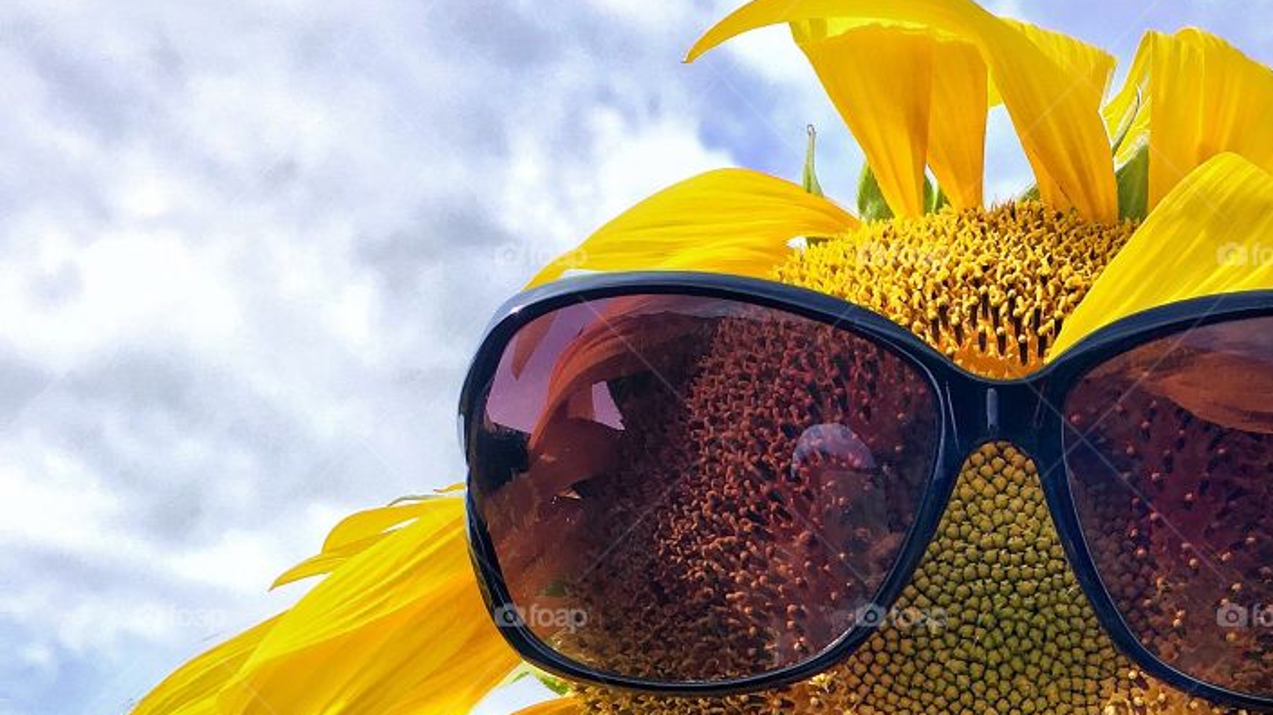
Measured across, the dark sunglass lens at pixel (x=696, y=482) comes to 0.064 metres.
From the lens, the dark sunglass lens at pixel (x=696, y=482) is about 0.413 metres away.
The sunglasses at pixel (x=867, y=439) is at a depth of 0.402 metres.
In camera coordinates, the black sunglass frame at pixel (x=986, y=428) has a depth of 0.400 metres.
